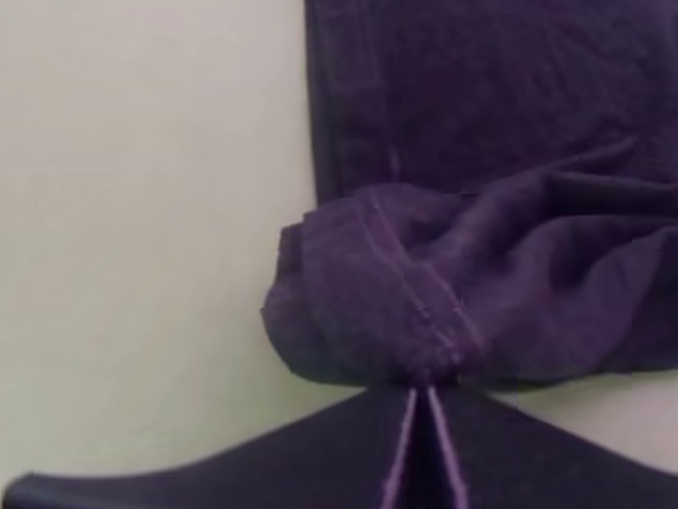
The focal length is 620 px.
Does the point at [527, 401] appear closer to the camera than the point at [666, 104] in this picture?
(A) No
(B) Yes
B
I'd like to know the distance between the point at [527, 401] and the point at [305, 2].
(A) 18 inches
(B) 8 inches
B
What's the depth of the point at [399, 20] in this frame?
(A) 7 inches
(B) 31 inches
(C) 19 inches
(D) 11 inches
D
So how far away from us is the point at [54, 436] in this picture?
(A) 8 inches
(B) 17 inches
A
